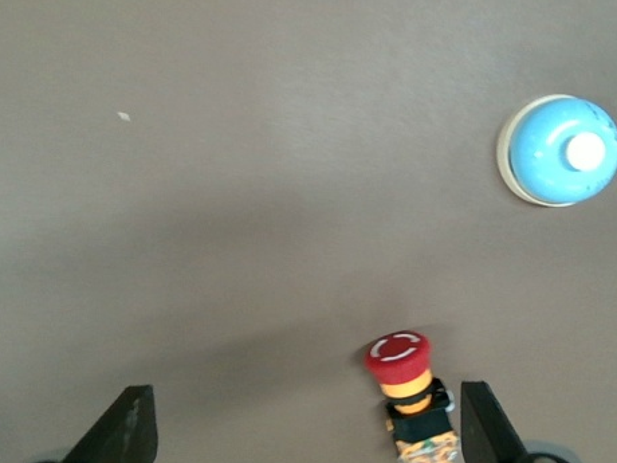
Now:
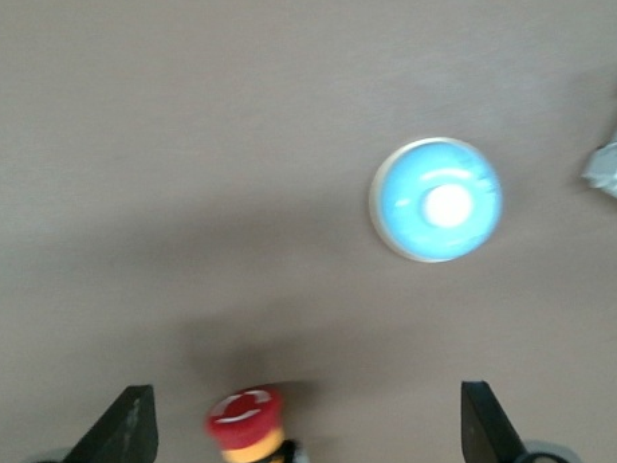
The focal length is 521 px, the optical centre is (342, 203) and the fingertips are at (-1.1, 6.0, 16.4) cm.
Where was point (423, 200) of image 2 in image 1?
[564, 148]
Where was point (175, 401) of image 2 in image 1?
[325, 350]
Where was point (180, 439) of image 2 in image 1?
[331, 384]
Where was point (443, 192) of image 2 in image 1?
[581, 140]
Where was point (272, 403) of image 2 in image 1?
[423, 344]
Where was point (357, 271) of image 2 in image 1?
[490, 221]
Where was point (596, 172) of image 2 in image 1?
out of view
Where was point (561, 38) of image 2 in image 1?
out of view
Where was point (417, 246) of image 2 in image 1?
[552, 191]
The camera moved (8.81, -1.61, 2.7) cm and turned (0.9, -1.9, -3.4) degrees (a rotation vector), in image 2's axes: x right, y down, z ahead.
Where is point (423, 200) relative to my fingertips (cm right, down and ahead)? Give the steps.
Same point in image 1: (564, 148)
Lens distortion: small
With the camera's turn undone = (564, 148) rotated by (-0.9, 1.9, 3.4) degrees = (587, 169)
Parallax in x = 587 − 423 = 164 px
Pixels from centre = 587 − 342 = 245 px
Depth = (focal length × move right − pixels from centre × move ahead) / parallax = (521 × 8.81 − 245 × 2.7) / 164 = (4590.01 − 661.5) / 164 = 3928.51 / 164 = 24.0 cm
Right of the camera = (x − centre x) × depth / focal length = (423 − 342) × 24.0 / 521 = 3.7 cm
Down from the camera = (y − centre y) × depth / focal length = (200 − 203) × 24.0 / 521 = -0.1 cm
From the fingertips = (right, down, depth) − fingertips = (3.7, -0.1, 24.0) − (-1.1, 6.0, 16.4) = (4.8, -6.1, 7.6) cm
Between the fingers? no
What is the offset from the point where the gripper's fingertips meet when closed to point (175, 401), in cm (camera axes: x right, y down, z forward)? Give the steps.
Same point in image 1: (325, 350)
Lens distortion: small
With the camera's turn undone = (325, 350) rotated by (-0.9, 1.9, 3.4) degrees = (333, 358)
Parallax in x = 333 − 175 = 158 px
Pixels from centre = 333 − 342 = -9 px
Depth = (focal length × move right − pixels from centre × move ahead) / parallax = (521 × 8.81 − (-9) × 2.7) / 158 = (4590.01 − (-24.3)) / 158 = 4614.31 / 158 = 29.2 cm
Right of the camera = (x − centre x) × depth / focal length = (175 − 342) × 29.2 / 521 = -9.4 cm
Down from the camera = (y − centre y) × depth / focal length = (401 − 203) × 29.2 / 521 = 11.1 cm
From the fingertips = (right, down, depth) − fingertips = (-9.4, 11.1, 29.2) − (-1.1, 6.0, 16.4) = (-8.3, 5.1, 12.8) cm
Between the fingers? no
